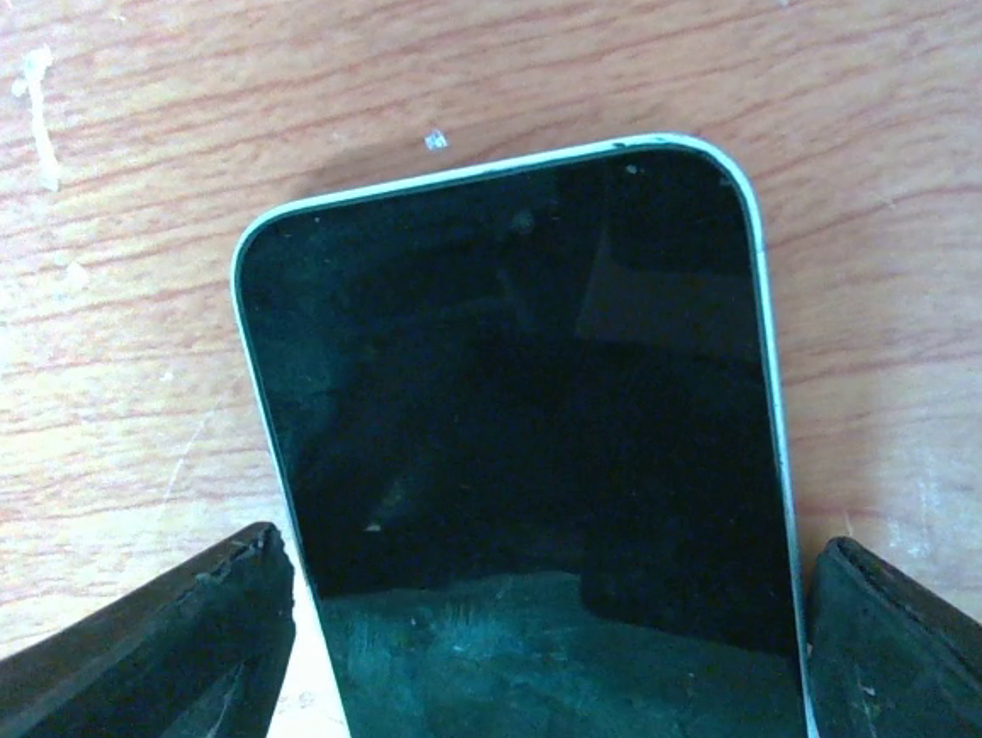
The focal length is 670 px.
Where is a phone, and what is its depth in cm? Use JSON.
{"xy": [527, 420], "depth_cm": 8.9}
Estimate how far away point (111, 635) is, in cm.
6.2
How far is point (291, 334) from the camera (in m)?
0.091
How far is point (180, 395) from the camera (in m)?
0.107
